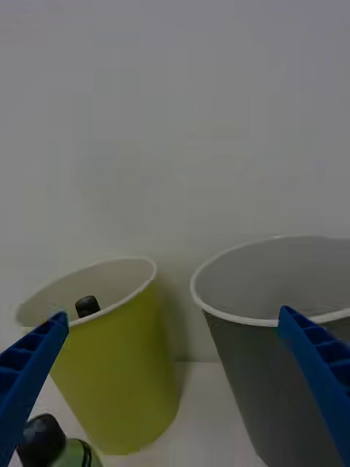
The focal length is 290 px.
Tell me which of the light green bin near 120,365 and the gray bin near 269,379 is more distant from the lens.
Between the light green bin near 120,365 and the gray bin near 269,379, the object deeper in the scene is the light green bin.
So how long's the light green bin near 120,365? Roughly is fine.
The longest measurement of the light green bin near 120,365 is around 28 cm.
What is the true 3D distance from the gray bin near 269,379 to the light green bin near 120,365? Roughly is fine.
The gray bin near 269,379 and the light green bin near 120,365 sit about 18 cm from each other.
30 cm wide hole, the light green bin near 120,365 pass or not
yep
